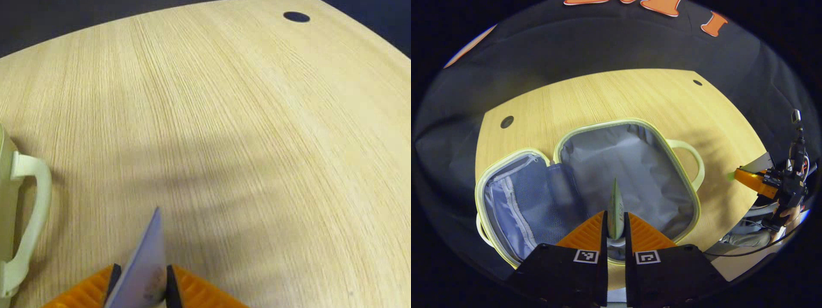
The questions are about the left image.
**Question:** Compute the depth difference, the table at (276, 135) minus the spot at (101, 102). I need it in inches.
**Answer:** Roughly -2.1 in

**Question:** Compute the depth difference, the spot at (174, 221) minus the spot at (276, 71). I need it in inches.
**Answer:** Roughly -5.4 in

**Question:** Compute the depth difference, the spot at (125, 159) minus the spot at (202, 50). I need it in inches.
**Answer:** Roughly -5.2 in

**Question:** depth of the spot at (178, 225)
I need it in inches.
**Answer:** Roughly 10.4 in

